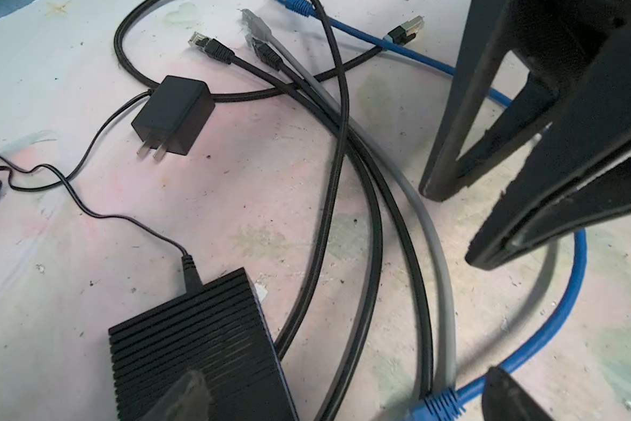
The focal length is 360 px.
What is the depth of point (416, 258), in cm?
21.5
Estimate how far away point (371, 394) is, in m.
0.181
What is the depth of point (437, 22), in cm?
35.0
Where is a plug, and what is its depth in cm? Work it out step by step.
Location: (170, 120)
Endpoints: (153, 148), (194, 79)
Apparent size = √((194 - 153)² + (148 - 79)²) = 80 px
True size ≈ 5.6 cm
Distance from the camera = focal length × true size / apparent size = 360 × 5.6 / 80 = 25.2 cm
